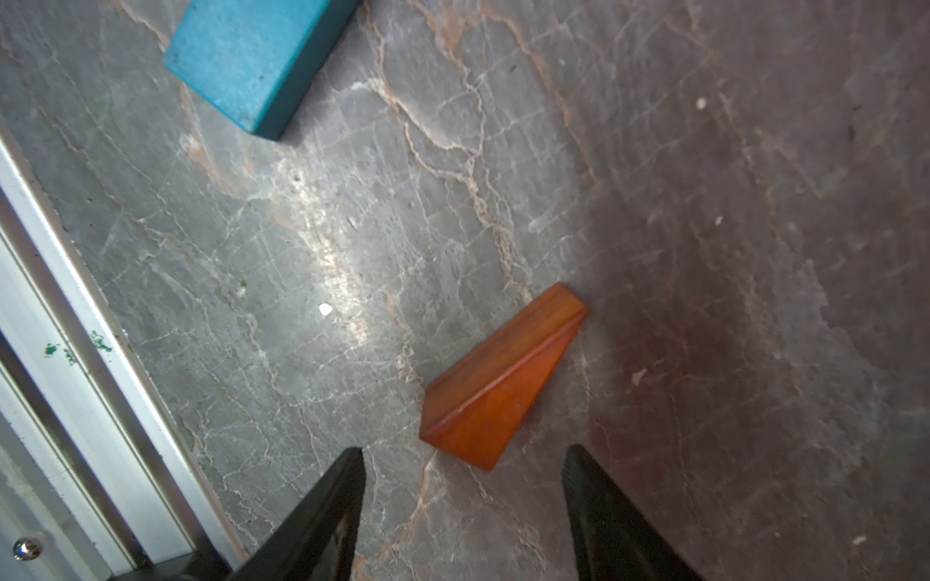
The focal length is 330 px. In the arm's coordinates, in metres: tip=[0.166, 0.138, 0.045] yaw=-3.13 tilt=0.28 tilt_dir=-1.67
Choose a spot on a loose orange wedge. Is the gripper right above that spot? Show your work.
Loose orange wedge: at (503, 383)
Going straight down, the gripper lands at: (460, 451)
Error right in the image ≈ 0.012 m
Error up in the image ≈ 0.022 m
Image right, in the arm's axes = (cos(yaw), sin(yaw)) = (cos(-3.13), sin(-3.13)) = (-1.000, -0.012)
Image up, in the arm's axes = (-sin(yaw), cos(yaw)) = (0.012, -1.000)
Move = error right × image right + error up × image up = 0.012 × (-1.000, -0.012) + 0.022 × (0.012, -1.000) = (-0.012, -0.022) m
Goal = tip + move = (0.166, 0.138) + (-0.012, -0.022) = (0.154, 0.116) m
Length of the move = √((-0.012)² + (-0.022)²) = 0.025 m
Lined up (within 0.02 m)? 0.025 ≥ 0.02, so no
